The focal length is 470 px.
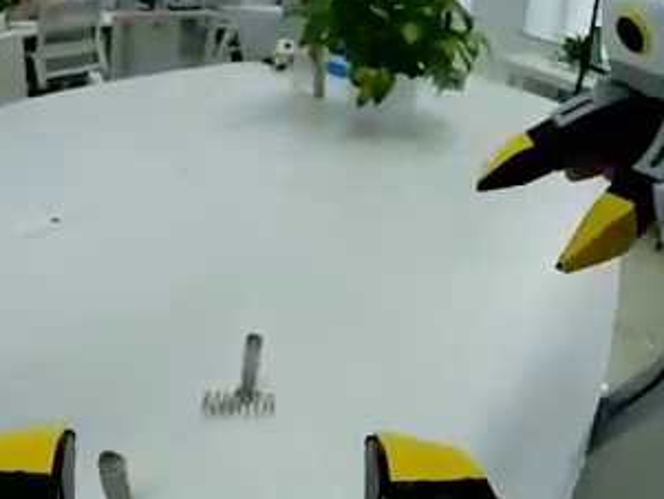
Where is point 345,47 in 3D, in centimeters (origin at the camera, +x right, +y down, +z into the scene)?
(3.7, -37.0, 81.0)

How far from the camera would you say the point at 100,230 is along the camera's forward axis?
47.5 cm

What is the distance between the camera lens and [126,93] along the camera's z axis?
0.976 metres

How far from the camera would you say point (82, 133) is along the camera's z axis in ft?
2.374

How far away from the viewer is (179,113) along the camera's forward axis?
0.870m

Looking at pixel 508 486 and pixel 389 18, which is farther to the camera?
pixel 389 18

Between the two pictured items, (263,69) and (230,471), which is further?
(263,69)

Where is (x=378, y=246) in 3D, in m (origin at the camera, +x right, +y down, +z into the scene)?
(0.054, -0.003, 0.541)

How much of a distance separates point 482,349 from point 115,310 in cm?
33.4

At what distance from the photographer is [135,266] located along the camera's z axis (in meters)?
0.434

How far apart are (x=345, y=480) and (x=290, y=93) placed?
987mm

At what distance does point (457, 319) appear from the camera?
0.448m

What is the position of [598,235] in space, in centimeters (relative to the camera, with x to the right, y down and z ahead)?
(13.3, -0.5, 20.3)

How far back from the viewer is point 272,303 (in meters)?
0.424

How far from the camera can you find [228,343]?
0.370m

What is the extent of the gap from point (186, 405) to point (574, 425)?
1.049ft

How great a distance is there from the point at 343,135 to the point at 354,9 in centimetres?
23.9

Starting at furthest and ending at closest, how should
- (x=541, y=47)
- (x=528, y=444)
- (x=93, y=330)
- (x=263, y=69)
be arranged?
(x=541, y=47) → (x=263, y=69) → (x=93, y=330) → (x=528, y=444)

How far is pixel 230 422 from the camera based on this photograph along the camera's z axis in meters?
0.304

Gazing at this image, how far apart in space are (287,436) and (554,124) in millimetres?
273

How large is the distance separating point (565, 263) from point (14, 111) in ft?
3.402

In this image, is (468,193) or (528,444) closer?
(528,444)

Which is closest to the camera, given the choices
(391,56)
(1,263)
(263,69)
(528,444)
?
(528,444)
